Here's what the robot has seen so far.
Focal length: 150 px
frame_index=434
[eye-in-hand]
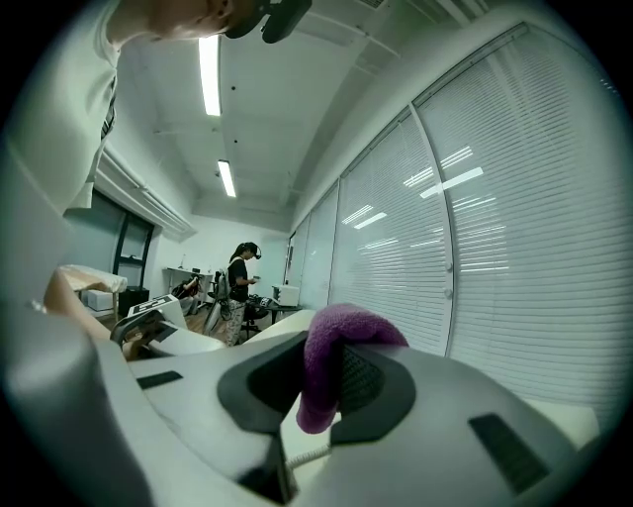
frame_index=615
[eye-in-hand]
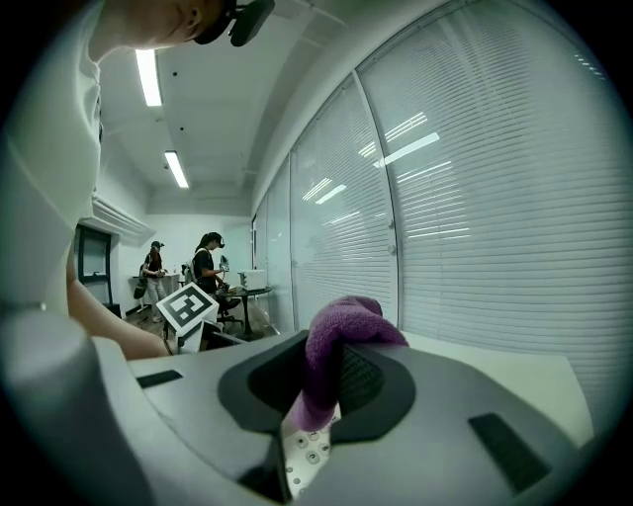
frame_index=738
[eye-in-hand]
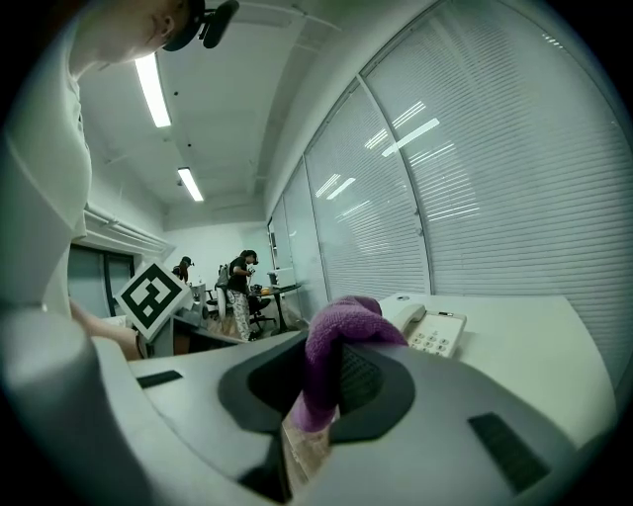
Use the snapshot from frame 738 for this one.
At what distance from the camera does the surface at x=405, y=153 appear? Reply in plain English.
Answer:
That's 2.1 ft.
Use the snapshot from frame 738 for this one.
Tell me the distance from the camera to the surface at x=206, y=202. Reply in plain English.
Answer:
Estimated at 12.2 ft.
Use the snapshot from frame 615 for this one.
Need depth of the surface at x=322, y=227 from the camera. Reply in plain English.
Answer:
Looks like 3.3 ft.
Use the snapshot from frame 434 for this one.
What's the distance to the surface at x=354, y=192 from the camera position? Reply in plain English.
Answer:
Depth: 4.4 ft.
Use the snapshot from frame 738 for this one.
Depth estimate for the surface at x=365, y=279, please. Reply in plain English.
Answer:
Its depth is about 3.6 ft.
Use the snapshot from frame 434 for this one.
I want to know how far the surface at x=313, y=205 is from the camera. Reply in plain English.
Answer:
The depth is 8.3 ft.
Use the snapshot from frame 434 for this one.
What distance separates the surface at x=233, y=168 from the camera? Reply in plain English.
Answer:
Approximately 9.3 ft.
